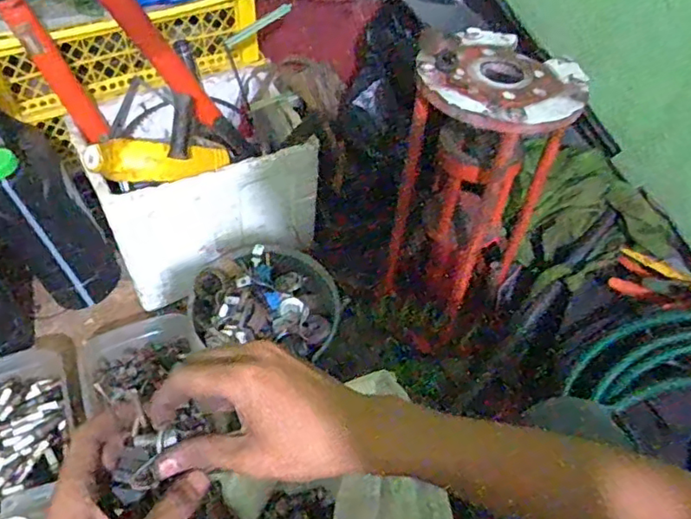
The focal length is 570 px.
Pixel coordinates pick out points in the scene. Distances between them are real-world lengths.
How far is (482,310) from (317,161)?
0.35 metres

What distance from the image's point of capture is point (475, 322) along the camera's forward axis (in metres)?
0.90

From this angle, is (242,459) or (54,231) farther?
(54,231)

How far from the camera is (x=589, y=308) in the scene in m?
0.84

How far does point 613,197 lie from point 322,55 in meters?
0.55

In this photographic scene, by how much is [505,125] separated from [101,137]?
59.3 centimetres

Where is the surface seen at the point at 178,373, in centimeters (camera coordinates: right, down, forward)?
(-9.8, 6.7, 33.6)

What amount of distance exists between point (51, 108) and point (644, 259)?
95.3cm

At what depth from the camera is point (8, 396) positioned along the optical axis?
831 mm

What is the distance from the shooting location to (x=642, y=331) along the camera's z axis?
0.80 m

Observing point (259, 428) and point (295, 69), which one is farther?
point (295, 69)

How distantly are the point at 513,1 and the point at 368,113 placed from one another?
1.257ft

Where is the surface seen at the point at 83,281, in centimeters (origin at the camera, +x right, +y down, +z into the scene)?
(-42.1, 3.4, 91.6)

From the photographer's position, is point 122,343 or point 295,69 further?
point 295,69

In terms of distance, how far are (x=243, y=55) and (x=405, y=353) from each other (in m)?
0.58

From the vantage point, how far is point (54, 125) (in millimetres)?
923

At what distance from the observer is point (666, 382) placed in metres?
0.79

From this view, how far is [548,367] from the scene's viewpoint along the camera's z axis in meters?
0.88

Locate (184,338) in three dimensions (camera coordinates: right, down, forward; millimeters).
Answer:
(-253, 123, 896)

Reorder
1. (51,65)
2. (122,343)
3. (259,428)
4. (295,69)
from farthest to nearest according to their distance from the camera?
(295,69), (122,343), (51,65), (259,428)

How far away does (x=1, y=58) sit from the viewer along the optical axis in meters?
0.79

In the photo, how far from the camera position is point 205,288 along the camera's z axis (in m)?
0.90

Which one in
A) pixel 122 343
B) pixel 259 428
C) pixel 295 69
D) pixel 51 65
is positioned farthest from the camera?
pixel 295 69
